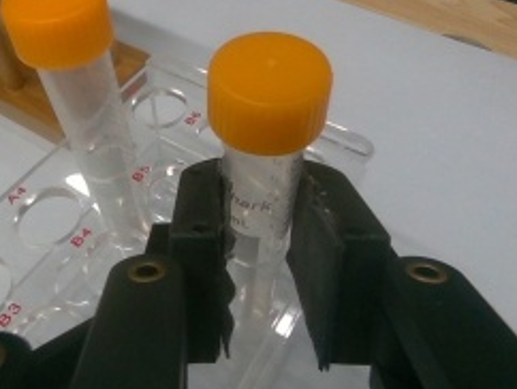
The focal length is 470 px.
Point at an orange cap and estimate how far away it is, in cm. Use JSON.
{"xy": [268, 73], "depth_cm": 6.9}
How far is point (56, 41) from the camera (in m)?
0.089
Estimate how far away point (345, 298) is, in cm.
7.7
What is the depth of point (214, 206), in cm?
8.3
